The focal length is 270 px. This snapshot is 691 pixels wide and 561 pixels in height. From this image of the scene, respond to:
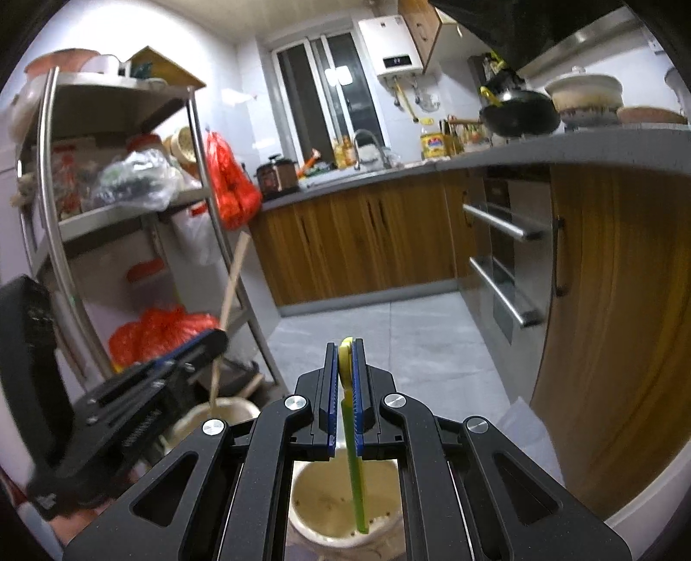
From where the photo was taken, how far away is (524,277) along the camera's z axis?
55.4cm

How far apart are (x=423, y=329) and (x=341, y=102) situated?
1.83 metres

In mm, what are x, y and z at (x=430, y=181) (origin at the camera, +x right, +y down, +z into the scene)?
(459, -571, 1326)

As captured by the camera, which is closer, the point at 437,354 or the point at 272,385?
the point at 272,385

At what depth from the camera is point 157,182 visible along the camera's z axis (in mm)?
491

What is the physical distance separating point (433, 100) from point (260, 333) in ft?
6.26

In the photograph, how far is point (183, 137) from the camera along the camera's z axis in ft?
3.14

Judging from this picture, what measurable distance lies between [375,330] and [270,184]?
110.3 centimetres

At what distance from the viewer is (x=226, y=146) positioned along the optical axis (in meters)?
1.23

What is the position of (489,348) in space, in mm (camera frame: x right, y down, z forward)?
(591, 258, 961)

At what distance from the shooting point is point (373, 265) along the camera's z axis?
1570 millimetres

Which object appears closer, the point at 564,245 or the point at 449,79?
the point at 564,245

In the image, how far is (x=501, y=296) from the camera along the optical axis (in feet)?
2.11

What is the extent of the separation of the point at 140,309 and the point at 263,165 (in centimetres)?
121.4

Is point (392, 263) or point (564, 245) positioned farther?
point (392, 263)

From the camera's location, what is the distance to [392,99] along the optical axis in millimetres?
1605

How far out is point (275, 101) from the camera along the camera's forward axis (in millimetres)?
1723
